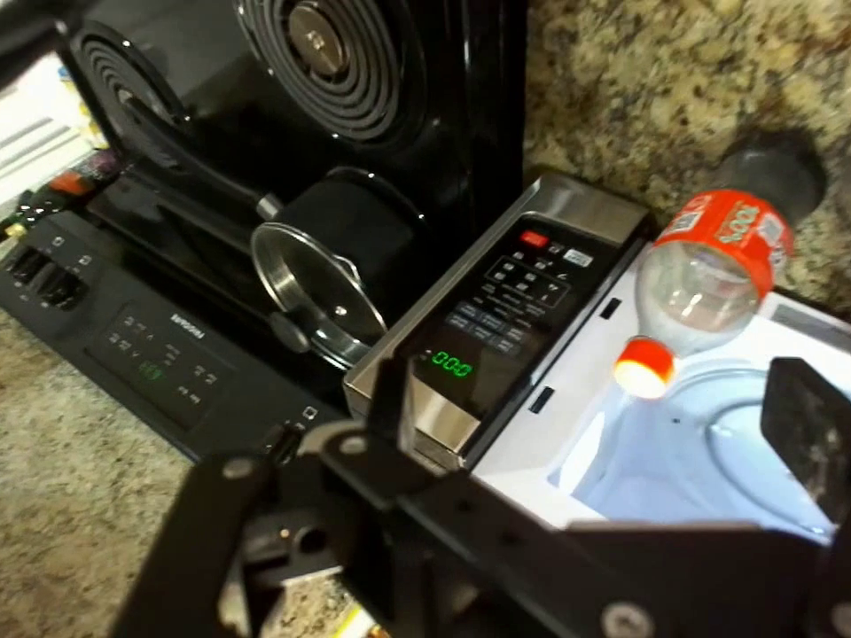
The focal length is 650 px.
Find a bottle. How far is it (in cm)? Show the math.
Location: (717, 255)
Opposite edges: (668, 225), (762, 300)
Size in pixels = sqrt((762 - 668)^2 + (300 - 225)^2) = 120 px
True size: about 7.1 cm
Distance from the camera = focal length * true size / size in pixels = 650 * 7.1 / 120 = 38.5 cm
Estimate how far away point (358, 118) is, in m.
0.606
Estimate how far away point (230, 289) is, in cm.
93.0
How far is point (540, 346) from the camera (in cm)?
45.0
